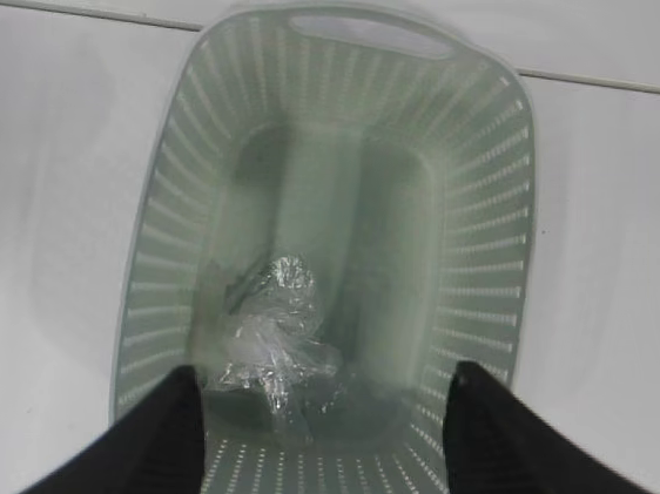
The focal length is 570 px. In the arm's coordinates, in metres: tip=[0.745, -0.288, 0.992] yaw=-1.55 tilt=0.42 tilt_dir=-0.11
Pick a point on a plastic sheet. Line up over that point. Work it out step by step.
Plastic sheet: at (273, 340)
Where the gripper would land: (296, 309)
Gap right in the picture ≈ -0.011 m
Gap up in the picture ≈ -0.014 m
Picture right, in the arm's axes = (cos(yaw), sin(yaw)) = (cos(-1.55), sin(-1.55)) = (0.021, -1.000)
Picture up, in the arm's axes = (-sin(yaw), cos(yaw)) = (1.000, 0.021)
Move = gap right × picture right + gap up × picture up = -0.011 × (0.021, -1.000) + (-0.014) × (1.000, 0.021) = (-0.014, 0.011) m
Goal = tip + move = (0.745, -0.288) + (-0.014, 0.011) = (0.731, -0.277) m
Length of the move = √((-0.014)² + 0.011²) = 0.018 m
Lined up before moving (within 0.02 m)? 0.018 < 0.02, so yes
